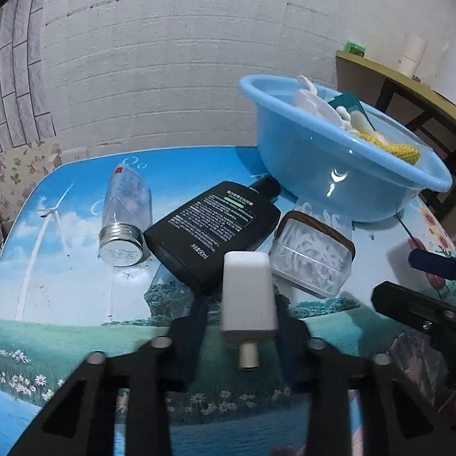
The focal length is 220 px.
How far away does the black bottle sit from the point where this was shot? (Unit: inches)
6.1
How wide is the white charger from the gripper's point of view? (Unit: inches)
1.0
